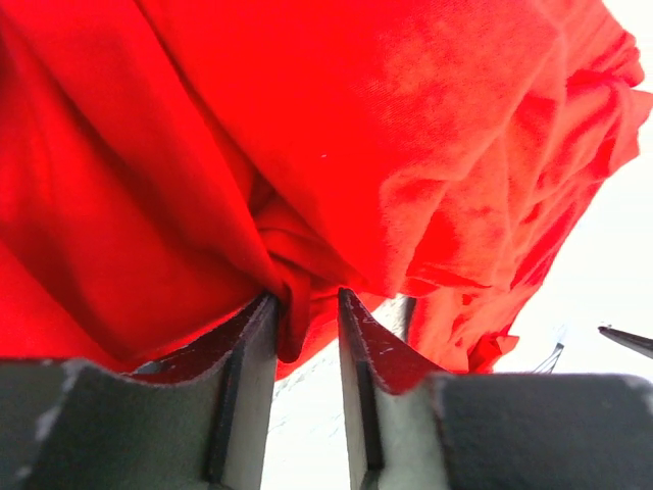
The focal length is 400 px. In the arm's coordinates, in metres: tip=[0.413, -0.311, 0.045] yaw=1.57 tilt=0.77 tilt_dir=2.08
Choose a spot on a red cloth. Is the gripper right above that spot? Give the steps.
Red cloth: pixel (205, 153)
Going straight down, the gripper lands at: (303, 290)
Error right in the picture ≈ -0.025 m
Error up in the picture ≈ 0.054 m
Picture right, in the arm's axes = (cos(yaw), sin(yaw)) = (cos(1.57), sin(1.57)) = (0.001, 1.000)
Picture up, in the arm's axes = (-sin(yaw), cos(yaw)) = (-1.000, 0.001)
Move = error right × picture right + error up × picture up = -0.025 × (0.001, 1.000) + 0.054 × (-1.000, 0.001) = (-0.054, -0.025) m
New position = tip + move = (0.413, -0.311) + (-0.054, -0.025) = (0.359, -0.336) m
Distance to move = √((-0.054)² + (-0.025)²) = 0.060 m
Lined up (within 0.02 m)? 0.060 ≥ 0.02, so no
